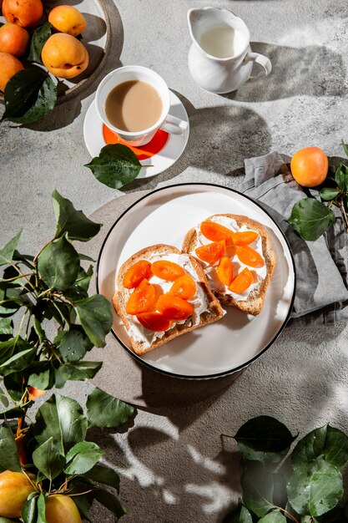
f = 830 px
the toasted bread slice @ column 176, row 327 distance from viewpoint: 108 centimetres
the toasted bread slice @ column 176, row 327 span across: 12 centimetres
the white saucer @ column 155, row 159–the white ceramic pitcher @ column 222, row 66 distance: 15 centimetres
width across the white saucer @ column 155, row 159: 14 centimetres
the white saucer @ column 155, row 159 depth value: 114 centimetres
